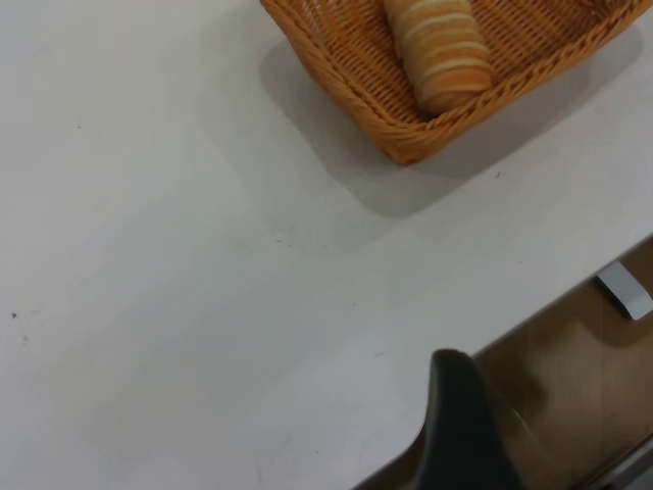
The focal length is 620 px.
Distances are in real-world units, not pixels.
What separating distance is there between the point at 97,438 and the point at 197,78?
0.974 feet

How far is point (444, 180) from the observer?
484mm

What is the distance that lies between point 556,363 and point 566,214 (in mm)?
829

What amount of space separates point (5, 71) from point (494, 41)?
40.6 centimetres

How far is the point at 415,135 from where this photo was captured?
392mm

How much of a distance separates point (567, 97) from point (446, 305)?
0.223 meters

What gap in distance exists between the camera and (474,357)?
0.415 meters

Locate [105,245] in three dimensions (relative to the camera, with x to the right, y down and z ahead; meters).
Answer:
(-0.162, -0.005, 0.447)

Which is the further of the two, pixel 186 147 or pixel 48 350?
pixel 186 147

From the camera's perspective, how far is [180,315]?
0.423 metres

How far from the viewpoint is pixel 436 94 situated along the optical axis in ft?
1.516

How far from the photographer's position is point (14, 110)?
0.499m

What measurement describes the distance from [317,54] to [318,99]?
9.5cm

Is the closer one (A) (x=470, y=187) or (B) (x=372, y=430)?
(B) (x=372, y=430)

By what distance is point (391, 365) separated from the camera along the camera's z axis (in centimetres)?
40.9

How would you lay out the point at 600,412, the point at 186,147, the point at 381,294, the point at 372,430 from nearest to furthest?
the point at 372,430 < the point at 381,294 < the point at 186,147 < the point at 600,412

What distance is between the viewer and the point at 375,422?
15.40 inches

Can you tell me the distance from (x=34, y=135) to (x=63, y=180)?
5.1 centimetres

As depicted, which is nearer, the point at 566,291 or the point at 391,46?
the point at 566,291

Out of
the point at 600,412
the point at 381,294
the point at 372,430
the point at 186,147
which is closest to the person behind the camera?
the point at 372,430

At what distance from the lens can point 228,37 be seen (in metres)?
0.549

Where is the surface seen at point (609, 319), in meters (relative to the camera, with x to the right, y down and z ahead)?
(0.549, 0.134, 1.255)

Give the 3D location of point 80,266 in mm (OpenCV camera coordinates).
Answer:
(-176, 11, 438)
